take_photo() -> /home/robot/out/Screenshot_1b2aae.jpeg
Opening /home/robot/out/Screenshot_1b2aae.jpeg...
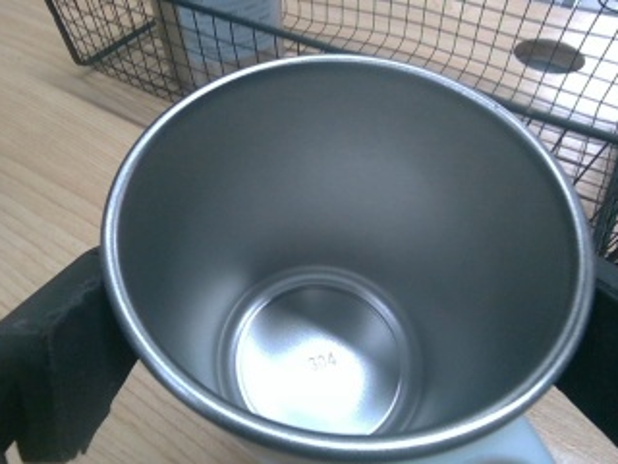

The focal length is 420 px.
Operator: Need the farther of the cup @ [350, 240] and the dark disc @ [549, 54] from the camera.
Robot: The dark disc
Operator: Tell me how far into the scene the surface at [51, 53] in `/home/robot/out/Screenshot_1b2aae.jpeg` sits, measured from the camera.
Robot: Roughly 34.3 centimetres
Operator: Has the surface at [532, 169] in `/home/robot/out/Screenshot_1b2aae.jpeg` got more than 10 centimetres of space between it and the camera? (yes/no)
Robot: No
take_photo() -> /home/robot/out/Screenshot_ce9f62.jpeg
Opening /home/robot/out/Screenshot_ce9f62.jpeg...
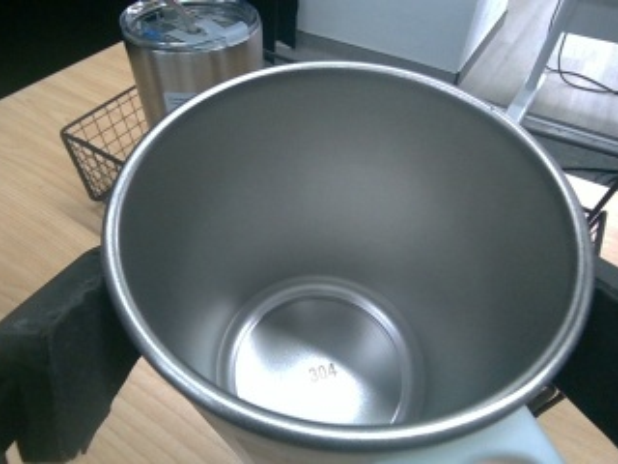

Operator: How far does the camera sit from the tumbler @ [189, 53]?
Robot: Roughly 23.7 centimetres
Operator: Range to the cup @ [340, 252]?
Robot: Roughly 13.0 centimetres
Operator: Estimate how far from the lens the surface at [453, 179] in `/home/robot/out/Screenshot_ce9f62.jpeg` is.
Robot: Roughly 9.9 centimetres
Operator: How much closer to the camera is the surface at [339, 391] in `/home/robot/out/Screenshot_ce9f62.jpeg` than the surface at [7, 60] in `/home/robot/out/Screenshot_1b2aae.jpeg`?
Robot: 22.5 centimetres
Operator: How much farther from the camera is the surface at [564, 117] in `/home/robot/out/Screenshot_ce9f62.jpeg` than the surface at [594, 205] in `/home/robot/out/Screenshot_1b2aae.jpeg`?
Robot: 141.7 centimetres
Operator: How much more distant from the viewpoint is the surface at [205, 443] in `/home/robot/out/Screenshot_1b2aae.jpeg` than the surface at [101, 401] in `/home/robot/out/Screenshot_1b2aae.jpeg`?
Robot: Roughly 9.1 centimetres
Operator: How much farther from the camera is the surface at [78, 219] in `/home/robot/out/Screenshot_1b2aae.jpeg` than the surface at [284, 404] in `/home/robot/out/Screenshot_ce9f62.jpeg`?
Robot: 12.3 centimetres
